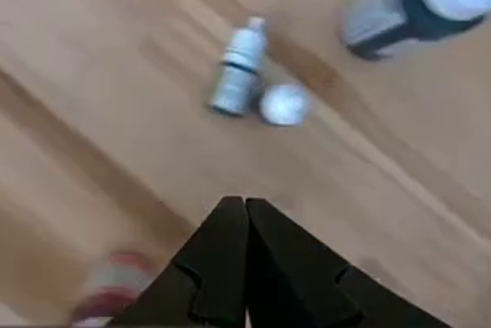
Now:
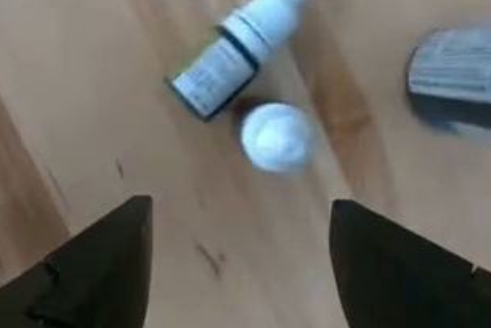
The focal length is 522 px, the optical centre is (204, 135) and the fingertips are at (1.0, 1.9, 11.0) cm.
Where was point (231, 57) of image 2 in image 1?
[238, 74]
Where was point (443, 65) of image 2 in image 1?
[357, 22]
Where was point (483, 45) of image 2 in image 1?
[369, 3]
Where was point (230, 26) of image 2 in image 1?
[228, 58]
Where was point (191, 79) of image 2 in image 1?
[223, 97]
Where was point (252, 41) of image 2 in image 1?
[245, 60]
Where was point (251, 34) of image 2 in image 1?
[242, 57]
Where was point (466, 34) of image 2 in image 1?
[360, 0]
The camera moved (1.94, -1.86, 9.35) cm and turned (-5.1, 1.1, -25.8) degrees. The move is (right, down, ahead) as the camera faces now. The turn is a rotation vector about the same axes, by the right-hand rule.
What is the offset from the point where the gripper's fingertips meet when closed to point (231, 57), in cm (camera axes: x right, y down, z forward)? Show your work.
In image 1: (238, 74)
Lens distortion: small
With the camera's turn undone = (238, 74) rotated by (5.1, -1.1, 25.8) degrees = (262, 47)
Shift in x = 262 - 231 = 31 px
Pixels from centre = 262 - 204 = 58 px
Depth = (focal length * move right - pixels from centre * move ahead) / shift = (522 * 1.94 - 58 * 9.35) / 31 = (1012.68 - 542.3) / 31 = 470.38 / 31 = 15.2 cm
Right of the camera = (x - centre x) * depth / focal length = (231 - 204) * 15.2 / 522 = 0.8 cm
Down from the camera = (y - centre y) * depth / focal length = (57 - 135) * 15.2 / 522 = -2.3 cm
From the fingertips = (right, down, depth) - fingertips = (0.8, -2.3, 15.2) - (1.0, 1.9, 11.0) = (-0.2, -4.2, 4.2) cm
If I closed now, would that point be between the fingertips? no
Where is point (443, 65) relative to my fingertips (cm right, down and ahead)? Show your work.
In image 1: (357, 22)
Lens distortion: small
With the camera's turn undone = (357, 22) rotated by (5.1, -1.1, 25.8) degrees = (394, 52)
Shift in x = 394 - 443 = -49 px
Pixels from centre = 394 - 204 = 190 px
Depth = (focal length * move right - pixels from centre * move ahead) / shift = (522 * 1.94 - 190 * 9.35) / (-49) = (1012.68 - 1776.5) / (-49) = -763.82 / (-49) = 15.6 cm
Right of the camera = (x - centre x) * depth / focal length = (443 - 204) * 15.6 / 522 = 7.1 cm
Down from the camera = (y - centre y) * depth / focal length = (65 - 135) * 15.6 / 522 = -2.1 cm
From the fingertips = (right, down, depth) - fingertips = (7.1, -2.1, 15.6) - (1.0, 1.9, 11.0) = (6.1, -4.0, 4.6) cm
If I closed now, would that point be between the fingertips? no
